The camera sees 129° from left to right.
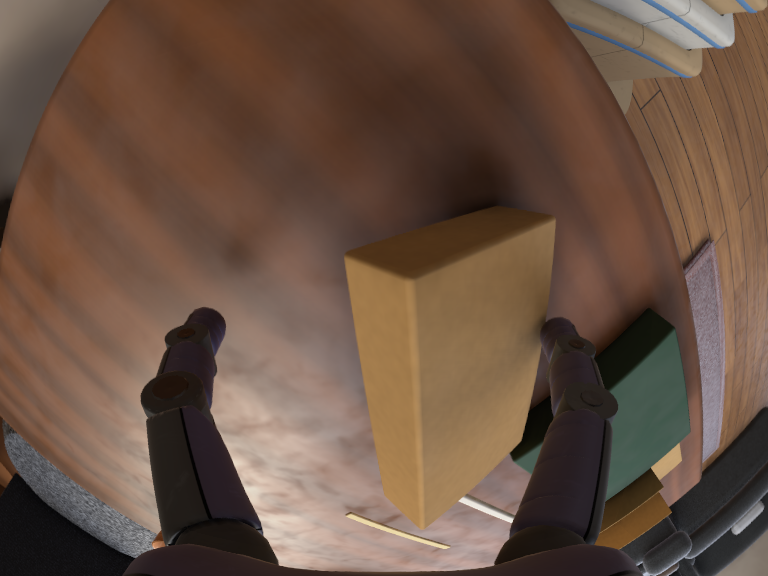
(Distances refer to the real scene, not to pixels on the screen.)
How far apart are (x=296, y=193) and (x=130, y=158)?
3.30 inches

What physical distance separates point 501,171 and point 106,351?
23.9 centimetres

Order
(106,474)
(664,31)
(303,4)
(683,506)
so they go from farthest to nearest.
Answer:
1. (683,506)
2. (664,31)
3. (106,474)
4. (303,4)

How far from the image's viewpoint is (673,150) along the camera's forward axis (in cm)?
81.7

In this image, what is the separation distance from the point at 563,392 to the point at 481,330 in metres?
0.033

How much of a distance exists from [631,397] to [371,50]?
237 mm

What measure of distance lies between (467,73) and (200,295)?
156 millimetres

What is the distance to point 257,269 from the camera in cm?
14.7

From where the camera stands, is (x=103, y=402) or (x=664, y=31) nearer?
(x=103, y=402)

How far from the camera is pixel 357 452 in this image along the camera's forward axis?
20.2 cm

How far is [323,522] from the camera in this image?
0.243m

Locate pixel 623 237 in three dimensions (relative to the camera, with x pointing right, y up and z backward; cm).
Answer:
(13.1, 2.8, -15.4)

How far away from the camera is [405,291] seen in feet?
0.266

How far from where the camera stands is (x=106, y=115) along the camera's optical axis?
0.353 feet

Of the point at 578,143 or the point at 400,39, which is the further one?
the point at 578,143

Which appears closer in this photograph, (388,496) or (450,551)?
(388,496)

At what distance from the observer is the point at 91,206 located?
0.407 feet

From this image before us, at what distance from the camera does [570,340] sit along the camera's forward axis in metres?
0.113

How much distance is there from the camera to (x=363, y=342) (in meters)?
0.108

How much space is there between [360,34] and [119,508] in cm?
46.7

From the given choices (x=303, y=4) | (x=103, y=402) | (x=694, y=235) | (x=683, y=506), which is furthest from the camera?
(x=683, y=506)

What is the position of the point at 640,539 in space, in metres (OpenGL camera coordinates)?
(2.347, -2.301, -1.884)

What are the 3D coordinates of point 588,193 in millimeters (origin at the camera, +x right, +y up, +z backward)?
(100, 46, -143)
